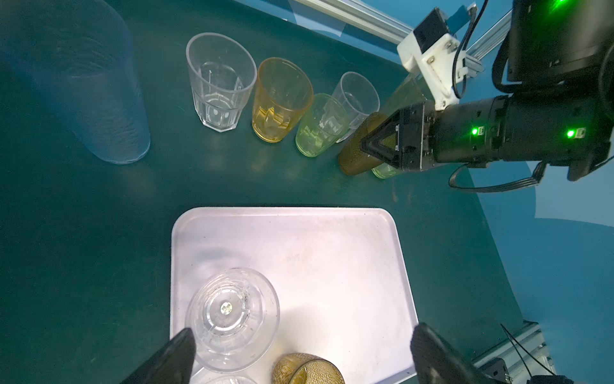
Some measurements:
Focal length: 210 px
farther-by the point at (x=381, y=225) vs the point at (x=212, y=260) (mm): 140
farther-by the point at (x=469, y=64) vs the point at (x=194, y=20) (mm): 248
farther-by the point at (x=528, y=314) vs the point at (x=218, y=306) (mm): 281
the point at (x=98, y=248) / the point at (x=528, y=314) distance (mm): 884
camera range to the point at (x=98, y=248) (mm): 236
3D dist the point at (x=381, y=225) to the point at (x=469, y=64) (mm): 572
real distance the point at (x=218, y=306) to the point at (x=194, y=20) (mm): 438
